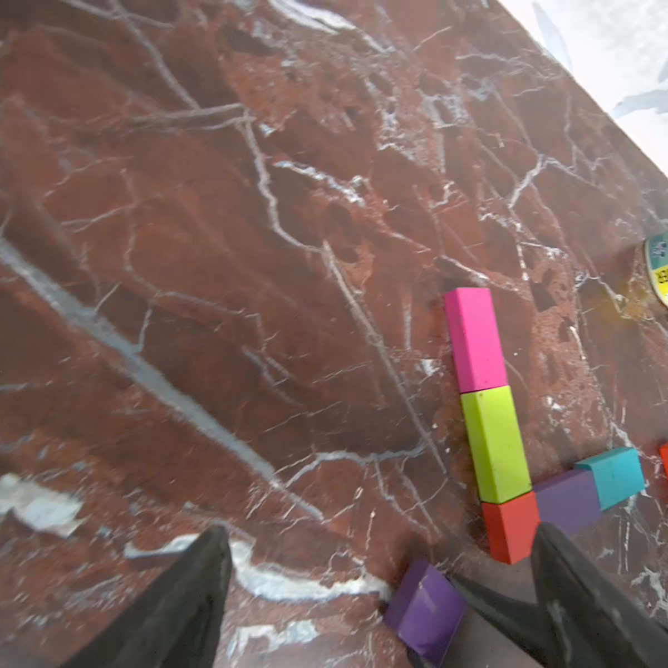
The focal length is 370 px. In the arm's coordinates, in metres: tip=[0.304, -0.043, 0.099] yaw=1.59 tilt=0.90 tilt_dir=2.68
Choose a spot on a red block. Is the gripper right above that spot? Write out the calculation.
Red block: pixel (511, 526)
Spot straight below the gripper: (281, 507)
Error right in the picture ≈ 0.127 m
Error up in the picture ≈ -0.015 m
Picture right, in the arm's axes = (cos(yaw), sin(yaw)) = (cos(1.59), sin(1.59)) = (-0.019, 1.000)
Picture up, in the arm's axes = (-sin(yaw), cos(yaw)) = (-1.000, -0.019)
Move = error right × picture right + error up × picture up = 0.127 × (-0.019, 1.000) + (-0.015) × (-1.000, -0.019) = (0.013, 0.127) m
New position = tip + move = (0.304, -0.043) + (0.013, 0.127) = (0.317, 0.084) m
Distance to move = √(0.013² + 0.127²) = 0.128 m
Lined up (within 0.02 m)? 0.128 ≥ 0.02, so no
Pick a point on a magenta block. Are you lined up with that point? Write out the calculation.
Magenta block: pixel (475, 340)
Spot straight below the gripper: (281, 507)
Error right in the picture ≈ 0.108 m
Error up in the picture ≈ 0.083 m
Picture right, in the arm's axes = (cos(yaw), sin(yaw)) = (cos(1.59), sin(1.59)) = (-0.019, 1.000)
Picture up, in the arm's axes = (-sin(yaw), cos(yaw)) = (-1.000, -0.019)
Move = error right × picture right + error up × picture up = 0.108 × (-0.019, 1.000) + 0.083 × (-1.000, -0.019) = (-0.085, 0.106) m
New position = tip + move = (0.304, -0.043) + (-0.085, 0.106) = (0.219, 0.063) m
Distance to move = √((-0.085)² + 0.106²) = 0.136 m
Lined up (within 0.02 m)? 0.136 ≥ 0.02, so no
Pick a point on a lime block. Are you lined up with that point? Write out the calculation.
Lime block: pixel (496, 442)
Spot straight below the gripper: (281, 507)
Error right in the picture ≈ 0.120 m
Error up in the picture ≈ 0.027 m
Picture right, in the arm's axes = (cos(yaw), sin(yaw)) = (cos(1.59), sin(1.59)) = (-0.019, 1.000)
Picture up, in the arm's axes = (-sin(yaw), cos(yaw)) = (-1.000, -0.019)
Move = error right × picture right + error up × picture up = 0.120 × (-0.019, 1.000) + 0.027 × (-1.000, -0.019) = (-0.029, 0.119) m
New position = tip + move = (0.304, -0.043) + (-0.029, 0.119) = (0.275, 0.076) m
Distance to move = √((-0.029)² + 0.119²) = 0.122 m
Lined up (within 0.02 m)? 0.122 ≥ 0.02, so no
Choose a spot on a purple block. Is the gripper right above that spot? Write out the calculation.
Purple block: pixel (569, 500)
Spot straight below the gripper: (281, 507)
Error right in the picture ≈ 0.181 m
Error up in the picture ≈ -0.005 m
Picture right, in the arm's axes = (cos(yaw), sin(yaw)) = (cos(1.59), sin(1.59)) = (-0.019, 1.000)
Picture up, in the arm's axes = (-sin(yaw), cos(yaw)) = (-1.000, -0.019)
Move = error right × picture right + error up × picture up = 0.181 × (-0.019, 1.000) + (-0.005) × (-1.000, -0.019) = (0.002, 0.181) m
New position = tip + move = (0.304, -0.043) + (0.002, 0.181) = (0.306, 0.138) m
Distance to move = √(0.002² + 0.181²) = 0.181 m
Lined up (within 0.02 m)? 0.181 ≥ 0.02, so no
